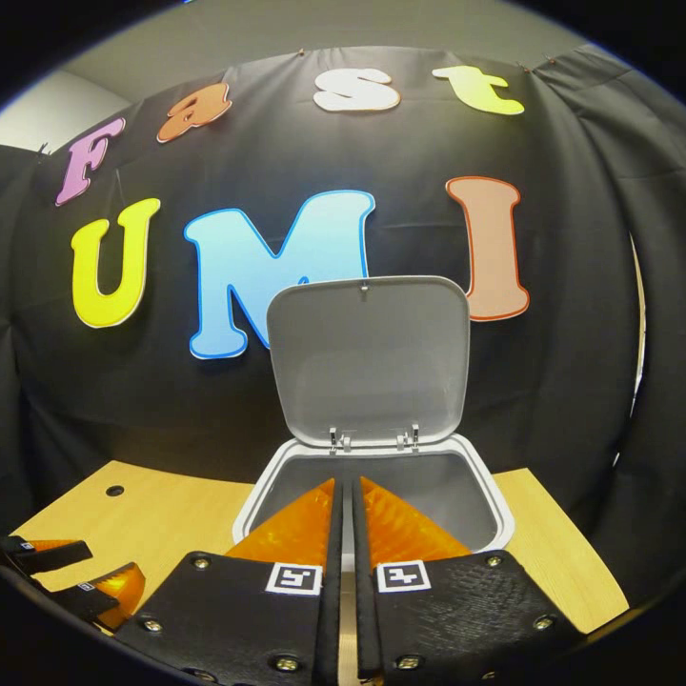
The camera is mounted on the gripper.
- width of the lid?
- 6.9in
